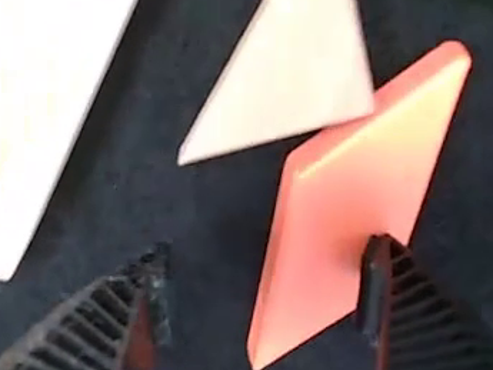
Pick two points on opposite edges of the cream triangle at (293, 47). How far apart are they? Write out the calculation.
Actual span ≈ 2.3 cm
Edges: (249, 23), (374, 92)
Apparent span = √((374 - 249)² + (92 - 23)²) = 143 px
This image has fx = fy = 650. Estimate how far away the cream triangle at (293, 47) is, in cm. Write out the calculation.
Distance from the camera = focal length × actual span / apparent span = 650 × 2.3 / 143 = 10.5 cm
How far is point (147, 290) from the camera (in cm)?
11.2
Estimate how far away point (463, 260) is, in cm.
13.1
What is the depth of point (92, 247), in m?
0.13
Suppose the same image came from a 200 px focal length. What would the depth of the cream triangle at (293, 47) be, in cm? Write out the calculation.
Distance from the camera = focal length × actual span / apparent span = 200 × 2.3 / 143 = 3.2 cm
